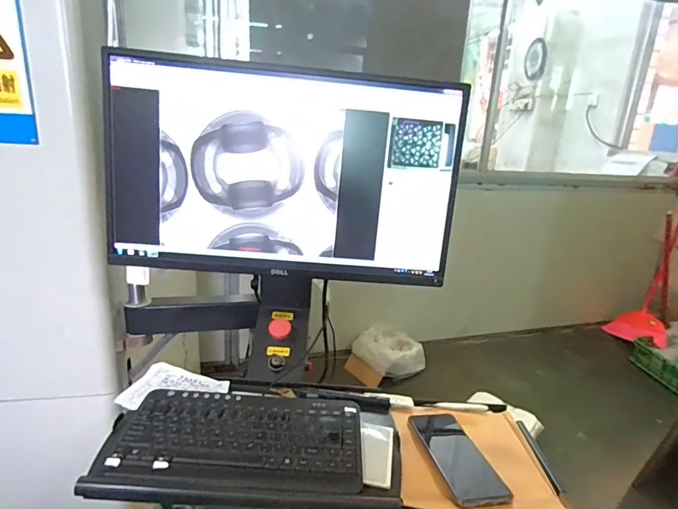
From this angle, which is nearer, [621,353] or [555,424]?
[555,424]

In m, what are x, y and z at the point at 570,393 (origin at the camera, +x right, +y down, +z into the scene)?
(1.212, 0.726, 2.193)

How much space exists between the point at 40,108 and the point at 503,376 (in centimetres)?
232.6

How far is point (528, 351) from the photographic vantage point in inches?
96.09

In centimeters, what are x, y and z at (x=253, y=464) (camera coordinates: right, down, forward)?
(-10.6, 26.0, 52.1)

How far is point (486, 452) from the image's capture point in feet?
1.918

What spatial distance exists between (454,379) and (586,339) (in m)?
0.903

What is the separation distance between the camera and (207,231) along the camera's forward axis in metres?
0.677

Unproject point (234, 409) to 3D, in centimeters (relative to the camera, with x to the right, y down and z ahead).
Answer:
(-15.1, 22.5, 60.8)

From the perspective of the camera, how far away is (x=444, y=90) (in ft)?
2.125

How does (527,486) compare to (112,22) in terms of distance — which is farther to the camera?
(112,22)

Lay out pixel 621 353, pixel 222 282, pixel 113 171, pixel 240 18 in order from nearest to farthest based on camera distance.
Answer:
pixel 113 171
pixel 222 282
pixel 240 18
pixel 621 353

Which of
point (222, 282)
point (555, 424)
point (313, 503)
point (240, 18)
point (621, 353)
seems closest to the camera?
point (313, 503)

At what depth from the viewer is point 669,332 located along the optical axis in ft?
7.583

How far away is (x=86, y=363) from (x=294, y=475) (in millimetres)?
728

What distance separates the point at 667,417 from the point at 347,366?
1.481 meters

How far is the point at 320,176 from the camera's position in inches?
26.17

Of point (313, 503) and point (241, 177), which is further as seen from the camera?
point (241, 177)

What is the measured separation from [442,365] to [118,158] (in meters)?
2.063

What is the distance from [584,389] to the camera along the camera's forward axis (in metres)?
2.203

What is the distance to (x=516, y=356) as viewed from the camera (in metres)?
2.412

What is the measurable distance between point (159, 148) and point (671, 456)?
6.151ft

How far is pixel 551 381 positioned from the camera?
2.263 metres
